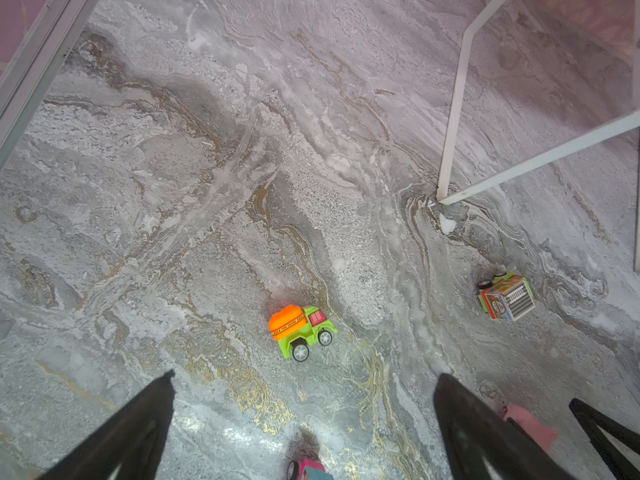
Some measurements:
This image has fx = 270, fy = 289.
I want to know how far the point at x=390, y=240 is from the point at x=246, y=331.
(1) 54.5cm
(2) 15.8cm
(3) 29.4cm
(2) 15.8cm

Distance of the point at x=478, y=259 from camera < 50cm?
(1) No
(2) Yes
(2) Yes

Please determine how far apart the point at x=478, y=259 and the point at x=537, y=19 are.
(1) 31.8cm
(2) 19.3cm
(1) 31.8cm

